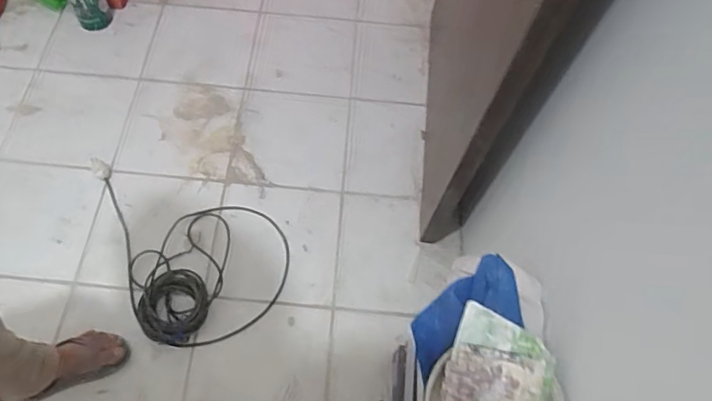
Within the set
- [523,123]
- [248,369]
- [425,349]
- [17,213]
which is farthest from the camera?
[17,213]

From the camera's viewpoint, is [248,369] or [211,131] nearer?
[248,369]

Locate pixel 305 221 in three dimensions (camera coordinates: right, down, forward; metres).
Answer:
(-0.128, 0.052, 1.301)

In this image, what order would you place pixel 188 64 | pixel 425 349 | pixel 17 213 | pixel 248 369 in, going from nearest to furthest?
pixel 425 349 < pixel 248 369 < pixel 17 213 < pixel 188 64

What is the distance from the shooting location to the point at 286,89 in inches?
61.36

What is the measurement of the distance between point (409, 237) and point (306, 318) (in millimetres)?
333

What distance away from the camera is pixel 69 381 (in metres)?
1.086

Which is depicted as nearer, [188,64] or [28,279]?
[28,279]

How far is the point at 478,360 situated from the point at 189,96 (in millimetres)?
1114

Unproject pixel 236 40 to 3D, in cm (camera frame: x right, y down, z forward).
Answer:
(-37.8, -50.5, 160.1)

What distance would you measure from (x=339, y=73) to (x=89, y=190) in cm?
77.6

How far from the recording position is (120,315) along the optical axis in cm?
116.0

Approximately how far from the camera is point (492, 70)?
142.9 cm

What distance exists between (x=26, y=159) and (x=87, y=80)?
0.959 ft

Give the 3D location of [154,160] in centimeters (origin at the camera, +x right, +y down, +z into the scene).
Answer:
(-53.9, -10.6, 135.3)

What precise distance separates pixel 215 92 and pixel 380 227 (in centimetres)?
61.7

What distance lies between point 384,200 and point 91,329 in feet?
2.511

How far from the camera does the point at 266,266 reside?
1.246 meters

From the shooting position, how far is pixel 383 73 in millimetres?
1579

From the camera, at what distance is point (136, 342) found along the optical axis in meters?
1.134

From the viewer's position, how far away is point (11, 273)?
118.3 cm

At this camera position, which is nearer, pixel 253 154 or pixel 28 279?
pixel 28 279

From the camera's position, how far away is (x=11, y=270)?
1.187 metres
